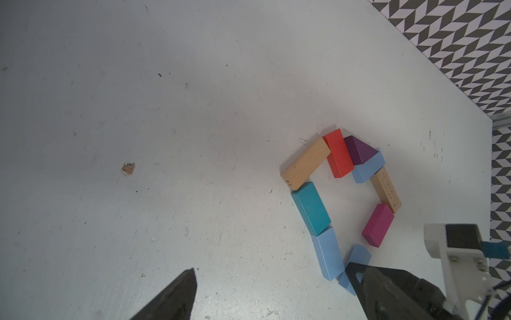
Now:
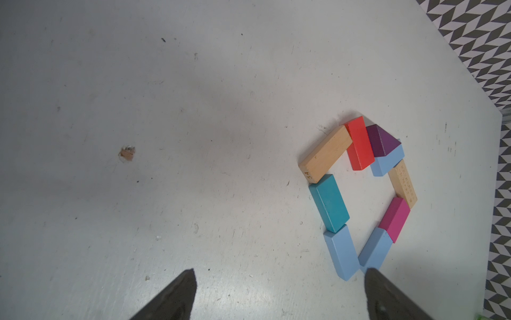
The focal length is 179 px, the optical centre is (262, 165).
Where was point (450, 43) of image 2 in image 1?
[430, 57]
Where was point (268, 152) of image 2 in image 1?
[251, 164]
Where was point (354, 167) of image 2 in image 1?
[335, 175]
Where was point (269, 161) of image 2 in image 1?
[253, 171]
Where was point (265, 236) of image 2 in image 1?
[250, 239]
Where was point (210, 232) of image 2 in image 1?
[199, 235]
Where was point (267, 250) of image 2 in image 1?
[252, 252]
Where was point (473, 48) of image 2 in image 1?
[453, 60]
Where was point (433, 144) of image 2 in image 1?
[418, 151]
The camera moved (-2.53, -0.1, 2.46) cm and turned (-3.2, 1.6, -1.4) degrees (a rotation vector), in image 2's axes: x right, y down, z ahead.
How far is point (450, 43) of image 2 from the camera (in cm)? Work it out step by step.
Match in image 1: (430, 57)
Lens distortion: small, but non-square pixels can throw off triangulation
Depth by eye ≈ 37.7 cm
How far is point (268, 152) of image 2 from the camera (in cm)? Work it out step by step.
Match in image 1: (251, 164)
Lens distortion: small
With the camera's turn undone = (251, 164) rotated by (3.2, -1.6, 1.4) degrees = (246, 154)
Shift in x = 246 - 268 = -22 px
Pixels from centre = 246 - 262 = -16 px
Depth = (focal length × move right - pixels from centre × move ahead) / shift = (179 × (-2.53) - (-16) × 2.46) / (-22) = (-452.87 - (-39.36)) / (-22) = -413.51 / (-22) = 18.8 cm
